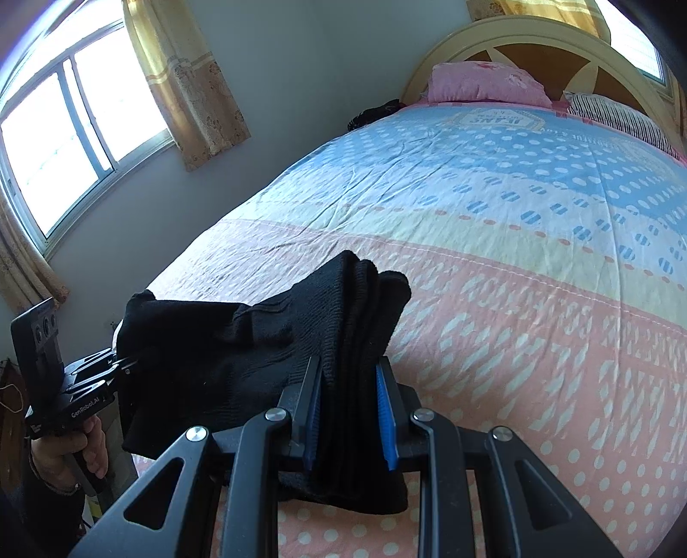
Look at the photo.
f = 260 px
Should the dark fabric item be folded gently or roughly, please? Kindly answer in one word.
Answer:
Gently
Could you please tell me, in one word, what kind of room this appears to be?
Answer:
Bedroom
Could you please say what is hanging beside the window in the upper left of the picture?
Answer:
A patterned curtain
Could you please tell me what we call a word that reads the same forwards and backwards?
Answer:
A palindrome
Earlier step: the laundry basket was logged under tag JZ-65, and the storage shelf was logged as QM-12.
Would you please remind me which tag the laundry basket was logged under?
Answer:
The laundry basket was logged under tag JZ-65.
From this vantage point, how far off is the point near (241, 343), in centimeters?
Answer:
19.4 cm
